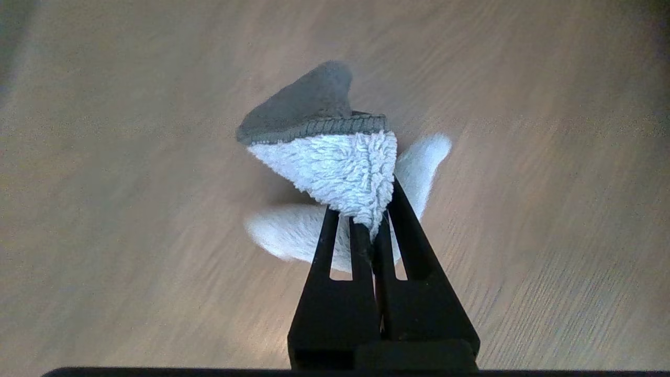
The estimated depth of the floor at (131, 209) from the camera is 29.4cm.
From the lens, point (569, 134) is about 30.8cm away.
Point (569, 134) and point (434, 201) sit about 13.7cm from each other.
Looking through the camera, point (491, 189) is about 31.2cm away.
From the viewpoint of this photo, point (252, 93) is 28.7cm away.
